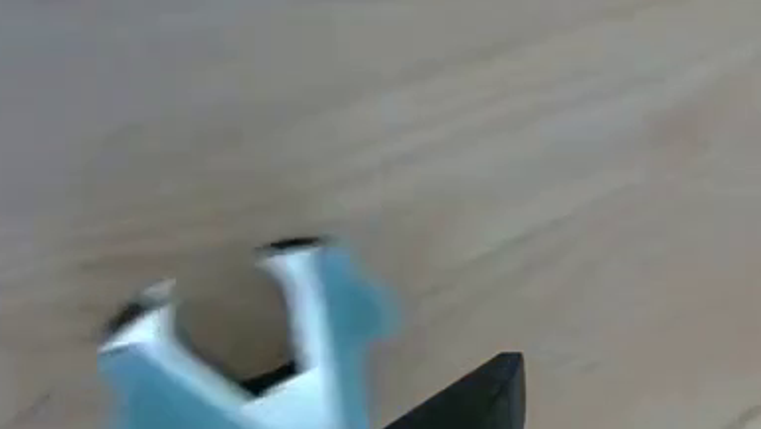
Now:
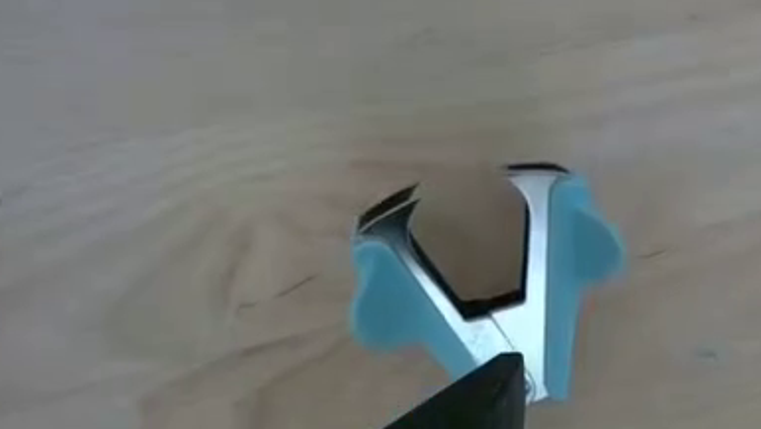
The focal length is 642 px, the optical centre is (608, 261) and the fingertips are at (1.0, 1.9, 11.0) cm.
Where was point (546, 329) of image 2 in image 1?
[340, 384]
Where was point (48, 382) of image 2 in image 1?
out of view
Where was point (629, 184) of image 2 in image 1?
[392, 235]
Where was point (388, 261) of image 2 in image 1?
[152, 364]
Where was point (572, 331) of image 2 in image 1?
[362, 380]
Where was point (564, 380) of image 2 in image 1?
[367, 426]
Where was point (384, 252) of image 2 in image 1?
[145, 356]
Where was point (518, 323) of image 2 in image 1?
[311, 385]
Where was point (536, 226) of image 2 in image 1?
[308, 298]
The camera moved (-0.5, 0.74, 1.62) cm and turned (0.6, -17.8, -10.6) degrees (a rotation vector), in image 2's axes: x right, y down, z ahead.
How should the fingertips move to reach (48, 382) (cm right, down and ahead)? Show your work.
Match in image 1: out of view, so can't triangulate
Depth by eye ≈ 12.6 cm
Right of the camera = (x - centre x) * depth / focal length = (48 - 608) * 12.6 / 642 = -11.0 cm
Down from the camera = (y - centre y) * depth / focal length = (382 - 261) * 12.6 / 642 = 2.4 cm
Offset = (right, down, depth) - fingertips = (-11.0, 2.4, 12.6) - (1.0, 1.9, 11.0) = (-12.0, 0.5, 1.6) cm
Between the fingers? no
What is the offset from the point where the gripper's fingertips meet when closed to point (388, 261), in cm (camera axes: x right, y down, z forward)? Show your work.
Match in image 1: (152, 364)
Lens distortion: small
With the camera's turn undone = (152, 364) rotated by (-0.6, 17.8, 10.6) degrees = (394, 299)
Parallax in y = 299 - 261 = 38 px
Pixels from centre = 299 - 261 = 38 px
Depth = (focal length * move down - pixels from centre * move ahead) / parallax = (642 * 0.74 - 38 * 1.62) / 38 = (475.08 - 61.56) / 38 = 413.52 / 38 = 10.9 cm
Right of the camera = (x - centre x) * depth / focal length = (388 - 608) * 10.9 / 642 = -3.7 cm
Down from the camera = (y - centre y) * depth / focal length = (261 - 261) * 10.9 / 642 = 0.0 cm
Offset = (right, down, depth) - fingertips = (-3.7, 0.0, 10.9) - (1.0, 1.9, 11.0) = (-4.7, -1.9, -0.1) cm
Between the fingers? no
